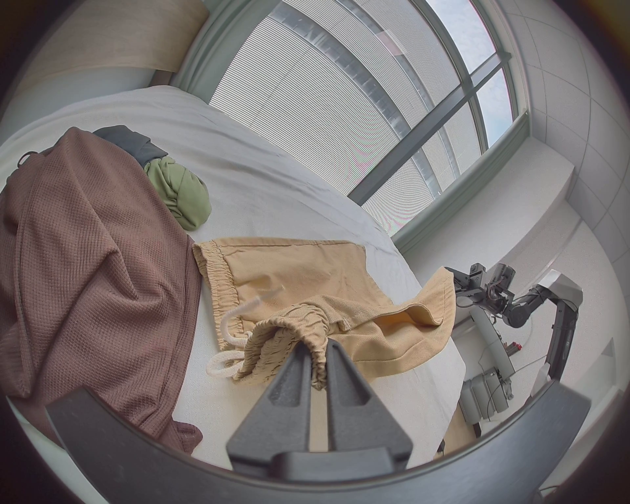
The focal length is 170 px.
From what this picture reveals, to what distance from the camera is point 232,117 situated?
2.717 ft

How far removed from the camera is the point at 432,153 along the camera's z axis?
4.031 ft

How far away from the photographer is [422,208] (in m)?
1.68

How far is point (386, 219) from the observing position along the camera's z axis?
5.568 feet

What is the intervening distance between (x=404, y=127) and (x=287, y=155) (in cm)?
102.9

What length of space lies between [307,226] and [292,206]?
0.08 meters

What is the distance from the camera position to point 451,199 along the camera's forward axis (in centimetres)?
143.8

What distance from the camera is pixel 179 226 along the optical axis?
18.1 cm

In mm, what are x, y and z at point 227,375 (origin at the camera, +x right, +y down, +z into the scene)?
(-83, 115, 127)

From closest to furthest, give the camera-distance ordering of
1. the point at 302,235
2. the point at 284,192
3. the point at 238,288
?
1. the point at 238,288
2. the point at 302,235
3. the point at 284,192

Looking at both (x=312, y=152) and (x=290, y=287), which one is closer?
(x=290, y=287)

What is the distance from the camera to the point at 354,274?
0.40 m

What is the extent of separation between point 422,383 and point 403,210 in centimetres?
168.0

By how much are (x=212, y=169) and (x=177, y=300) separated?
313 mm

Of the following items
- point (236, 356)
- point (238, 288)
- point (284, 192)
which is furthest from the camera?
point (284, 192)

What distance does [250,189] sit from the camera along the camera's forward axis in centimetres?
38.0

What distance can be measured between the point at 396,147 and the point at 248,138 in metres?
1.21

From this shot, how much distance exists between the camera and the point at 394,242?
70.49 inches

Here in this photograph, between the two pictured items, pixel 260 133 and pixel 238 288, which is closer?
pixel 238 288

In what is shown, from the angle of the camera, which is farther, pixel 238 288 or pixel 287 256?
pixel 287 256

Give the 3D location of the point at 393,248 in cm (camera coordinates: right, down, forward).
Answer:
(60.8, -3.6, 123.3)

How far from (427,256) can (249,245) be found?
2101 mm

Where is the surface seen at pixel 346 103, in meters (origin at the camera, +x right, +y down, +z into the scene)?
(0.214, -1.026, 0.913)
